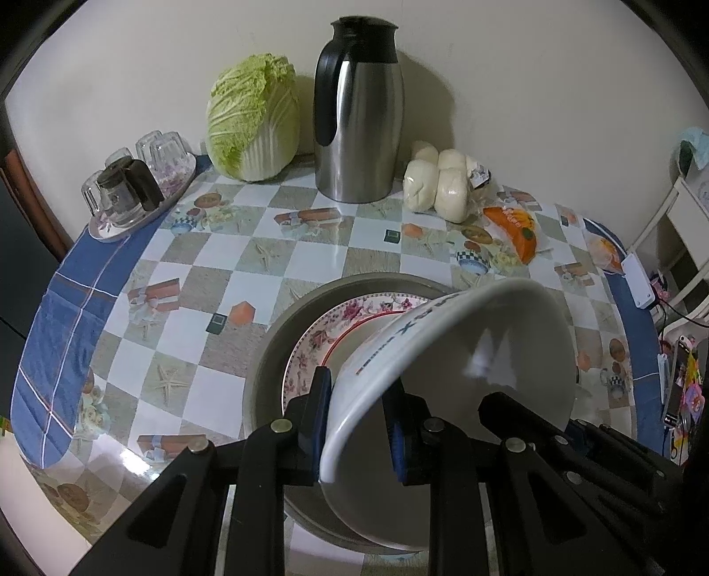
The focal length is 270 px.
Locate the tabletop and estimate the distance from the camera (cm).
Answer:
(248, 265), 31.8 cm

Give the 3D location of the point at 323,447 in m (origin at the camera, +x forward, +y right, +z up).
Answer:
(0.075, -0.009, -0.044)

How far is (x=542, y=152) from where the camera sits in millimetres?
363

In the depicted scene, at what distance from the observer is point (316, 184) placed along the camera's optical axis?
1.341 ft

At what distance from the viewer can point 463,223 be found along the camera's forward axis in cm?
38.2

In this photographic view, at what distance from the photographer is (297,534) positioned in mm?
175

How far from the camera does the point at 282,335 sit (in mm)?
210

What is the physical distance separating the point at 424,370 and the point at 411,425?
0.224 ft

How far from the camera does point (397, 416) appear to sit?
84 millimetres

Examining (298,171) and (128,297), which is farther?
(298,171)

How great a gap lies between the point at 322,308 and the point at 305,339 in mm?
32

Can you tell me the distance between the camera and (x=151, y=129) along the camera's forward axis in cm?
39.6

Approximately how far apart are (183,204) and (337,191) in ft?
0.88

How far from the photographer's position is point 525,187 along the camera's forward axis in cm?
43.5

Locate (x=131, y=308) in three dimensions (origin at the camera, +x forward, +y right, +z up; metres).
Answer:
(0.276, -0.298, -0.005)

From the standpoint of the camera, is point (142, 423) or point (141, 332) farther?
point (141, 332)

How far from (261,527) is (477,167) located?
45.4cm

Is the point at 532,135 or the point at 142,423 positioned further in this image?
the point at 532,135
